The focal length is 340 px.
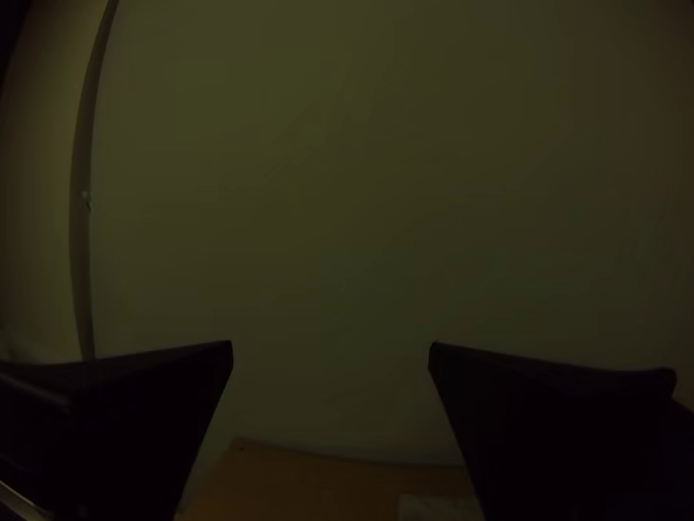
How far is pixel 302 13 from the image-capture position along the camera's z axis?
1.446ft

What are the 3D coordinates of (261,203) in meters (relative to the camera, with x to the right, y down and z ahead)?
(-0.128, -0.087, 0.488)

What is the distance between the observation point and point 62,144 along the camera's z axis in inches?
19.51

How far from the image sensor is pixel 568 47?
0.396m

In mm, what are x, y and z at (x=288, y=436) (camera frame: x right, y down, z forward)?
(-101, 315, 530)

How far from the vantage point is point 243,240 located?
498 millimetres

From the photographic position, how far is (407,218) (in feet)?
1.554

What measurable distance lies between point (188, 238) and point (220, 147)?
6.27 inches

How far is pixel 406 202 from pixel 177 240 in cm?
37.4

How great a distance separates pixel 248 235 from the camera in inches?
19.55

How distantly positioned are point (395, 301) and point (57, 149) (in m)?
0.780

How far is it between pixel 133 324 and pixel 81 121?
17.48 inches

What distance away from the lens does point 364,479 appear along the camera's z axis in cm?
44.9

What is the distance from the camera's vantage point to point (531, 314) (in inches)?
18.60

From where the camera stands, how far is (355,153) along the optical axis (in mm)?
469

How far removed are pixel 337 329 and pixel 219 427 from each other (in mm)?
316

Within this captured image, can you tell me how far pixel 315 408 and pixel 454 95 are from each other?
549 millimetres

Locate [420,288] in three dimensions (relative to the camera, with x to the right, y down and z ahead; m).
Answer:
(0.109, 0.042, 0.484)
